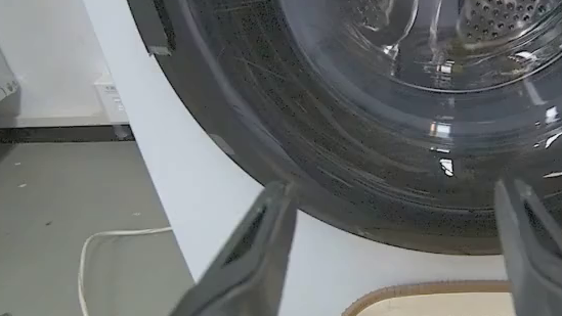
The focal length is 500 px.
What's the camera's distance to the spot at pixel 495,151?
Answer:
405 millimetres
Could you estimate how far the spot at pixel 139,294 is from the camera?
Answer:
833 millimetres
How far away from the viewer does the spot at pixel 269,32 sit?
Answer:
406 millimetres
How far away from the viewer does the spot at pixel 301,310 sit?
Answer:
594 millimetres
